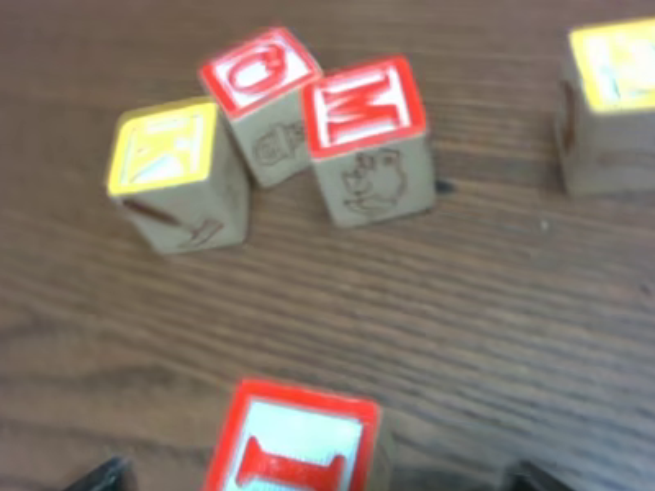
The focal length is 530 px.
Operator: If the photo were rotated 180 degrees, would the red-bordered white cube at pixel (362,105) be to the right or left of the pale block at pixel (177,185)?
Robot: left
Operator: If you sort the pale block at pixel (177,185) and the red-bordered white cube at pixel (362,105) by x ascending, which is at index 0, the red-bordered white cube at pixel (362,105) or the pale block at pixel (177,185)?
Robot: the pale block
